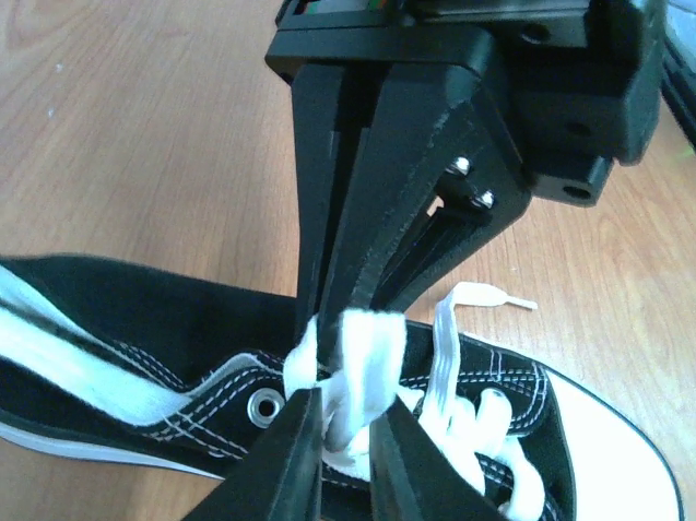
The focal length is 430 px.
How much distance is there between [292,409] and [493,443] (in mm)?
80

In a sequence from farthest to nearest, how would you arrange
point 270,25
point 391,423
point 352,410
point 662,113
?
point 662,113
point 270,25
point 352,410
point 391,423

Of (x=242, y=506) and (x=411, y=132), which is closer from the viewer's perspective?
(x=242, y=506)

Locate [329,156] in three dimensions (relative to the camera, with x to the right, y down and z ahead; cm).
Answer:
(-0.5, -2.6, 10.9)

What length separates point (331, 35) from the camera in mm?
110

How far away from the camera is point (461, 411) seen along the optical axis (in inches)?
5.39

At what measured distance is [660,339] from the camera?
0.807 ft

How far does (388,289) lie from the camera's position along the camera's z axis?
12.9 centimetres

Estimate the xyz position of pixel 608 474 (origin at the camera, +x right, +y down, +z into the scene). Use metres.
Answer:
(0.087, 0.072, 0.142)

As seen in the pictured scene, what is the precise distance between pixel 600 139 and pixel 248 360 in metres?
0.107

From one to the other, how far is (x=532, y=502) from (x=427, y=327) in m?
0.071

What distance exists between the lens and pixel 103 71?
0.238m

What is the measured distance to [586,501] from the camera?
0.134 meters

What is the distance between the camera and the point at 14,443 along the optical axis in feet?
0.431

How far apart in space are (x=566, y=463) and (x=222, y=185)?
0.190 meters

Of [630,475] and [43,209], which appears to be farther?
[43,209]

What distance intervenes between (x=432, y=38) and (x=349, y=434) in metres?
0.094

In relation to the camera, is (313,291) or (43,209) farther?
(43,209)

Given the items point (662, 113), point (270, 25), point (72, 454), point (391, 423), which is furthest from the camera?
point (662, 113)

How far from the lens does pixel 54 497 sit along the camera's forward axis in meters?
0.134

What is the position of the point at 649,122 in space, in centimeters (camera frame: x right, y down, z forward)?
(7.6, -3.5, 10.8)

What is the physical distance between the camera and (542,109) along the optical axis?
0.330 feet

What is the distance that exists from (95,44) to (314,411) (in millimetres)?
267
